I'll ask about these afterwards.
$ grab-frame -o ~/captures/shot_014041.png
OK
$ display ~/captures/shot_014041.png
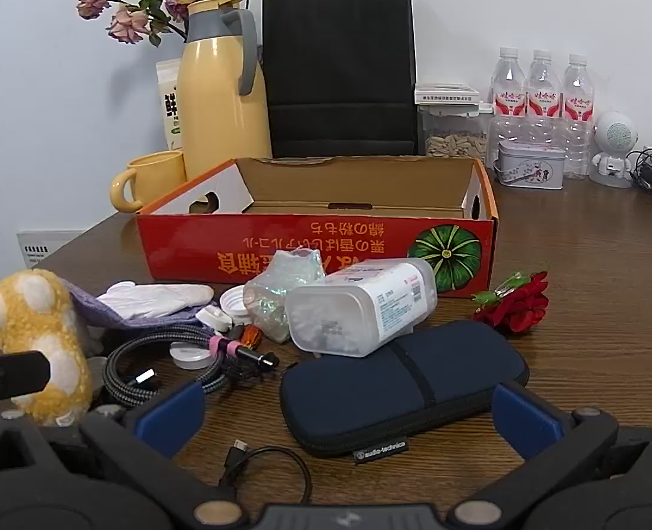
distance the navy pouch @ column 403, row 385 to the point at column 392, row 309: 45 millimetres.
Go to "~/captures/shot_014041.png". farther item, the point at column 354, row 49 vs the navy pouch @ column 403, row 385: The point at column 354, row 49.
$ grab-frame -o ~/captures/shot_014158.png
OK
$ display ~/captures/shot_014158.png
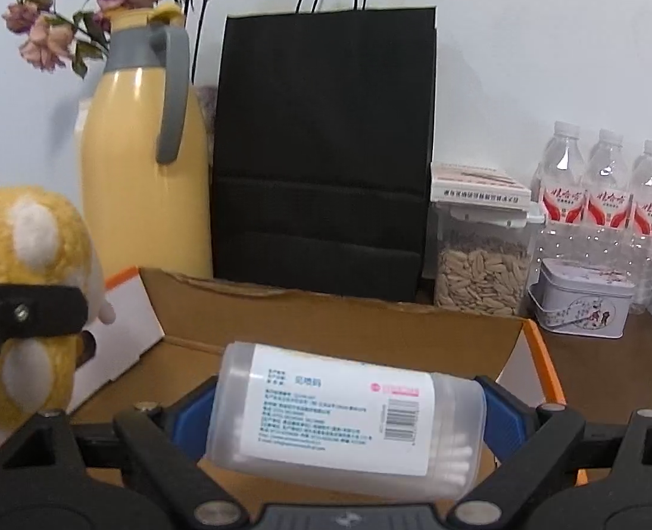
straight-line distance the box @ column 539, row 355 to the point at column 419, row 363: 100 millimetres.
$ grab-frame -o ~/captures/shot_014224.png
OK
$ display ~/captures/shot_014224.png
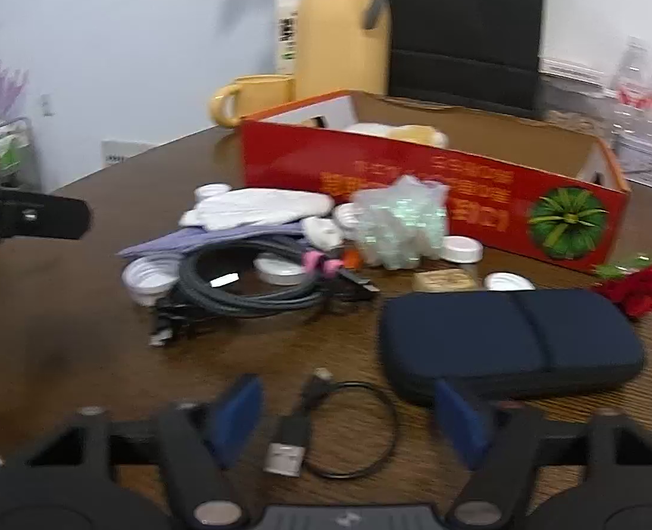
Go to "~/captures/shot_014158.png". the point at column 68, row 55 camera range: 435 millimetres.
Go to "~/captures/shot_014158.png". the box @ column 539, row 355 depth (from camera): 241 millimetres.
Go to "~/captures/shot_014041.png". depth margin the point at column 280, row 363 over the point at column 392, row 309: 45 millimetres.
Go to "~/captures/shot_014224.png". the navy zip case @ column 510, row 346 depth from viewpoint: 184 millimetres.
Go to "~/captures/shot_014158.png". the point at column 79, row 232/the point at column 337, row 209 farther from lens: The point at column 337, row 209.
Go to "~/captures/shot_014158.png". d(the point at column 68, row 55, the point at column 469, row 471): 580 millimetres.
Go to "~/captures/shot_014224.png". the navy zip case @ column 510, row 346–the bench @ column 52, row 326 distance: 258 millimetres.
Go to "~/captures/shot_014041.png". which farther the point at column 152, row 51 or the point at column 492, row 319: The point at column 152, row 51.
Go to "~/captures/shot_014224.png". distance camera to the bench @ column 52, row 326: 235 millimetres.
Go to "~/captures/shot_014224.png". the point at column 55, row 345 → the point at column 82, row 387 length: 46 millimetres.
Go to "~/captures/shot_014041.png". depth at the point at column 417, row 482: 199 millimetres.
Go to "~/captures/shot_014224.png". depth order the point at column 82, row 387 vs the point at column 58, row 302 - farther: The point at column 58, row 302.
